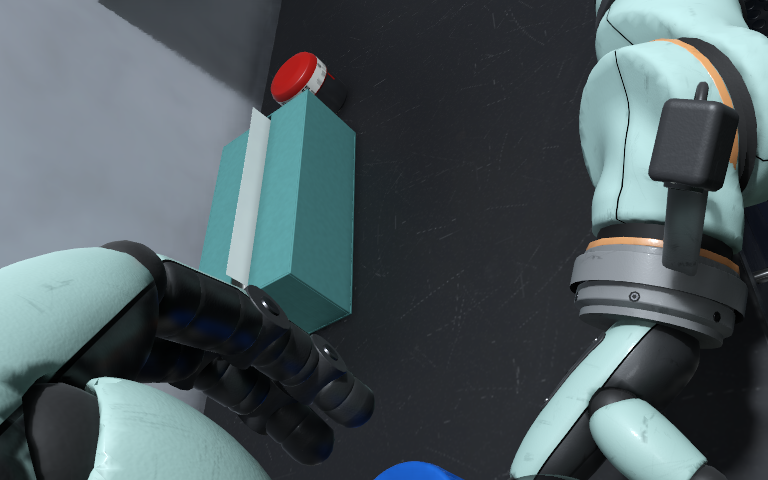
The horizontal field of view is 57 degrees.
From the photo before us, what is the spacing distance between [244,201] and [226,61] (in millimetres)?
358

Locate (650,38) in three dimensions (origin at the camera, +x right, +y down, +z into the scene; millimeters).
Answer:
(118, -90, 311)

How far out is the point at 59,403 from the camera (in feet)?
0.239

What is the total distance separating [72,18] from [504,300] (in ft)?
1.713

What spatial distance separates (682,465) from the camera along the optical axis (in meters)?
0.232

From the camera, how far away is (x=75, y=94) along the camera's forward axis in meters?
0.660

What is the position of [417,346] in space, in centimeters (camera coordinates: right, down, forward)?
(2.4, 7.5, 49.3)

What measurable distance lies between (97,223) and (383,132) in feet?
0.893

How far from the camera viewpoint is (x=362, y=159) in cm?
66.3

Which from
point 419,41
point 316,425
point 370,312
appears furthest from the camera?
point 419,41

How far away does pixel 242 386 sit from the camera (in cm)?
16.3

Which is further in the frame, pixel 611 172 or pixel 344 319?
pixel 344 319

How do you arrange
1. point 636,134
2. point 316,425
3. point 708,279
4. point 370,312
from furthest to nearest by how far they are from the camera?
point 370,312
point 636,134
point 708,279
point 316,425

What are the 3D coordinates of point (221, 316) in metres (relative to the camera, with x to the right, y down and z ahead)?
(-0.031, 0.015, 0.134)

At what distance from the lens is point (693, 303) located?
9.91 inches

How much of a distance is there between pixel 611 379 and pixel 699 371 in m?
0.130

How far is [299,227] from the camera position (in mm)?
548

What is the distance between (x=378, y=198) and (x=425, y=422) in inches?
8.85

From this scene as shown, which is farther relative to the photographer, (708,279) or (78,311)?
(708,279)

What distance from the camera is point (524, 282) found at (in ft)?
1.512

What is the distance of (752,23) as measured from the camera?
59.35 inches

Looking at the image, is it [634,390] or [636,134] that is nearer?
[634,390]

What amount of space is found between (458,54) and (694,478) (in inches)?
19.27
